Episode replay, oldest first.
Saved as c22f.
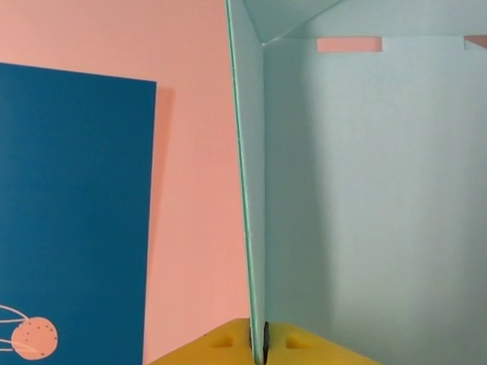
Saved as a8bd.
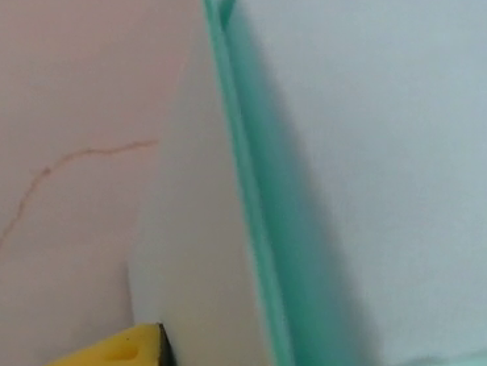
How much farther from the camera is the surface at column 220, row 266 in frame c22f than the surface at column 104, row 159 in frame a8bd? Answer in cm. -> 21.3
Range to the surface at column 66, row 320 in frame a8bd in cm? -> 13.3
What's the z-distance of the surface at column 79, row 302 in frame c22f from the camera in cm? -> 33.6
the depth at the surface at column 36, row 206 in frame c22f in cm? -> 33.2
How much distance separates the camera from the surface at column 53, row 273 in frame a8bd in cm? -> 13.6
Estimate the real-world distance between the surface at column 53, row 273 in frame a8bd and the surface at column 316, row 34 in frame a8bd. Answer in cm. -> 10.1
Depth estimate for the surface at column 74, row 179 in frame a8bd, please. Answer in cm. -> 14.5
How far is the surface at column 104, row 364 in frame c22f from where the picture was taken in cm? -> 33.8
